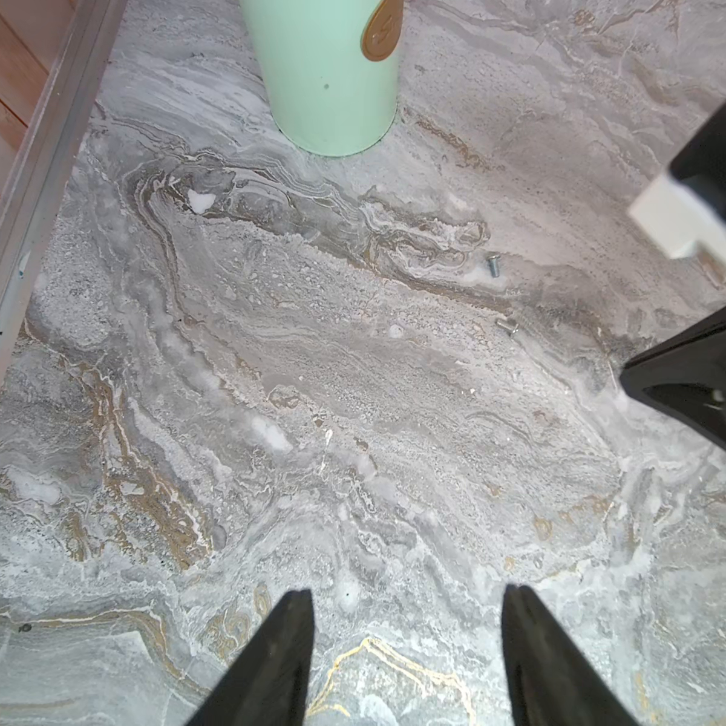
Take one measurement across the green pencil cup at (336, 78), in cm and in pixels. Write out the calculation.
Actual span ≈ 9.4 cm
Edge pixels: (263, 78), (397, 78)
Apparent span = 397 − 263 = 134 px
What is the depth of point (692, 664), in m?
0.27
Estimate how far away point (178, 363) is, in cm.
29.0
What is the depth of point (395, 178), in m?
0.33
